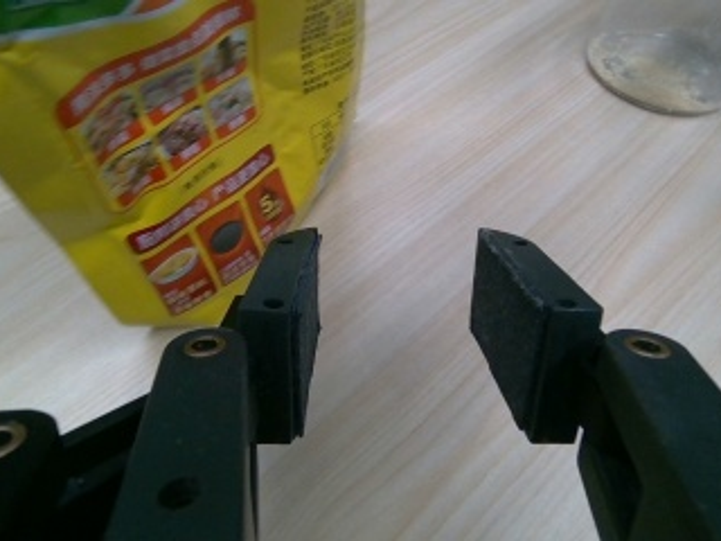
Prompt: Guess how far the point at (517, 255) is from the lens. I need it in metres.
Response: 0.095

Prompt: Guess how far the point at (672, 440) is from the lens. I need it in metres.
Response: 0.055

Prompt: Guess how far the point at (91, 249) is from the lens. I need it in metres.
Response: 0.128

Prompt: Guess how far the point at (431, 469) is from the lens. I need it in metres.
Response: 0.147

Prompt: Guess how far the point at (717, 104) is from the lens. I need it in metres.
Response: 0.248

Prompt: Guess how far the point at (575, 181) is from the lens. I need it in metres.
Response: 0.216

